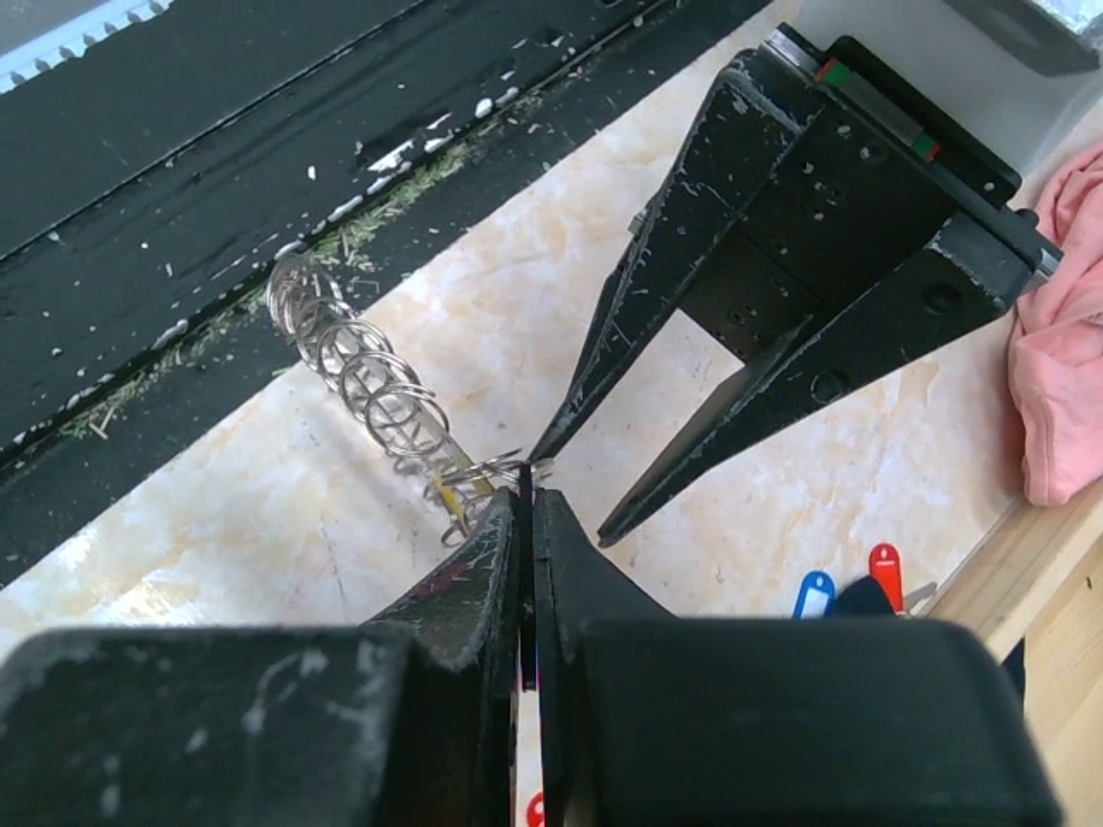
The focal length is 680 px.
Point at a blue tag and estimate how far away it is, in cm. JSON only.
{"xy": [817, 586], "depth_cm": 39.6}
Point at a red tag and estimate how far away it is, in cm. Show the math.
Position in the image: (883, 559)
Opposite edges: (882, 543), (888, 598)
Span in pixels = √((888 - 882)² + (598 - 543)²) = 55 px
True span ≈ 3.3 cm
Depth = focal length · true span / span in pixels = 680 · 3.3 / 55 = 40.8 cm
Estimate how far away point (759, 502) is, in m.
0.389
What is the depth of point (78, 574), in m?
0.278
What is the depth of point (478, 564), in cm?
10.2
